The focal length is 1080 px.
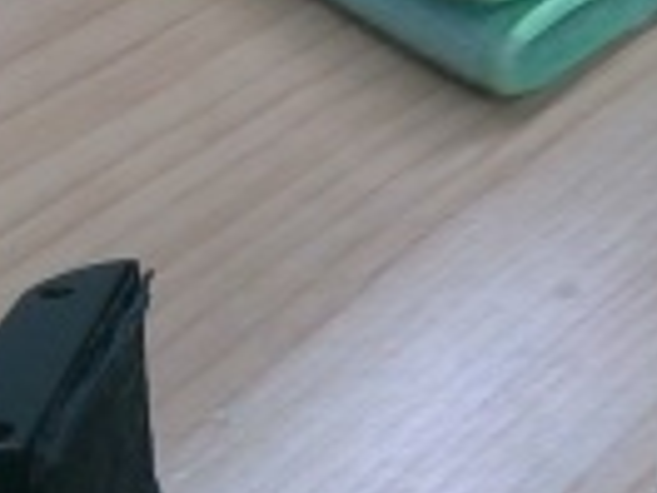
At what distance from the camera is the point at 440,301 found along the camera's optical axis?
16.0 centimetres

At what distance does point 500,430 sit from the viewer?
14.6 cm

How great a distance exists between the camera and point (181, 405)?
0.481ft

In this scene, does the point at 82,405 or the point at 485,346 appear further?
the point at 485,346

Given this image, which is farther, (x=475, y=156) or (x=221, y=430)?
(x=475, y=156)

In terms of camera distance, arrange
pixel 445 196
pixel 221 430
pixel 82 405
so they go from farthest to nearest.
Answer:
1. pixel 445 196
2. pixel 221 430
3. pixel 82 405

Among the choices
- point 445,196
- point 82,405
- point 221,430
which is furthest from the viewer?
point 445,196

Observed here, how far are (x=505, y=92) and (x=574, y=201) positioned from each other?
0.02 m

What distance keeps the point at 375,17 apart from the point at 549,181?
43 millimetres

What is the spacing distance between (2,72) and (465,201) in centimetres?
8.1

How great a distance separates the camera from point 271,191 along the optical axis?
0.566 ft

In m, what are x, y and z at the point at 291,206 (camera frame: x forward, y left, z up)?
(0.171, 0.006, 0.006)

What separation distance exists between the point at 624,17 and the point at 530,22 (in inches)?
1.11

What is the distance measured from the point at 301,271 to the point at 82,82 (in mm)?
54

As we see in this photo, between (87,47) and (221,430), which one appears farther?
(87,47)

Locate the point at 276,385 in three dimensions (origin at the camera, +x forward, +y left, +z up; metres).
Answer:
(0.149, 0.007, -0.020)

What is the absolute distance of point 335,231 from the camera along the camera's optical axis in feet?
0.55

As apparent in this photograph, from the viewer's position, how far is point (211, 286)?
0.525 ft

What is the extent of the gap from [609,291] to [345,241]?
0.04 metres

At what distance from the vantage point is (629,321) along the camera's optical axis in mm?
159

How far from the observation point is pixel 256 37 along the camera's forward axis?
0.644 feet

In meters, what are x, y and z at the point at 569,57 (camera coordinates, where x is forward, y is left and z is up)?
(0.190, -0.042, 0.032)

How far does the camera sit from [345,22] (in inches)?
7.87
